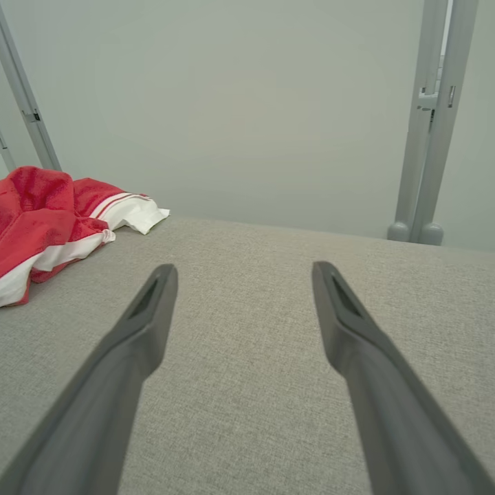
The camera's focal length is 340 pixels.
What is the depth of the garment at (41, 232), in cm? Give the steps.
Actual span: about 13.4 cm
Edges: (8, 174), (62, 268)
Apparent span = sqrt((62 - 8)^2 + (268 - 174)^2) = 108 px
Distance from the camera = focal length * actual span / apparent span = 340 * 13.4 / 108 = 42.2 cm
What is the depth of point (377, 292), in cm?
31.5
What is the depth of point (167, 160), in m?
0.815
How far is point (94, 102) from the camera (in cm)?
82.1
